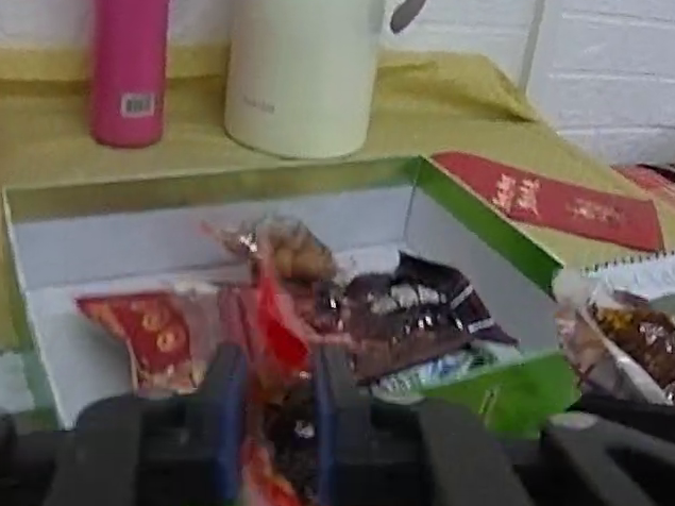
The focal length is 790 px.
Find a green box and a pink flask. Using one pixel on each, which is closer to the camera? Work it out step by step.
Green box: at (498, 237), depth ≈ 47.2 cm
Pink flask: at (131, 26), depth ≈ 63.2 cm
Depths: 47.2 < 63.2
Closer: green box
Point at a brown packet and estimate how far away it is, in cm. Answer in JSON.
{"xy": [635, 332], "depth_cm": 18.7}
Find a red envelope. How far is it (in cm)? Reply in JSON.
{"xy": [552, 200], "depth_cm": 66.6}
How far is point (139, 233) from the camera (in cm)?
46.8
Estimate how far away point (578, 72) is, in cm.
94.4
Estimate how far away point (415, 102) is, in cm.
83.0
